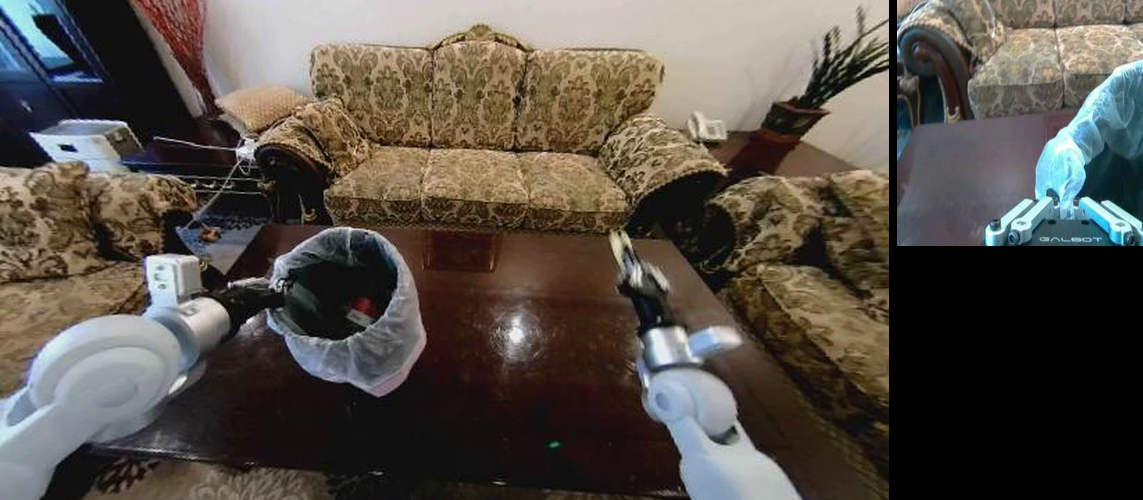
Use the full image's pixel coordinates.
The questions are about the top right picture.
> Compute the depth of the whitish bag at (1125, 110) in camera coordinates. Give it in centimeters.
23.9 cm
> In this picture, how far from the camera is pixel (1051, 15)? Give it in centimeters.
161.6 cm
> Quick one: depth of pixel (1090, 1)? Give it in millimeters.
1567 mm
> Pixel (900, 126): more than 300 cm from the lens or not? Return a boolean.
false
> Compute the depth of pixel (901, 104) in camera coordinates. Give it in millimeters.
1500 mm
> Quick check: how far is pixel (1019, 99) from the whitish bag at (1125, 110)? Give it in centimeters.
101.2 cm
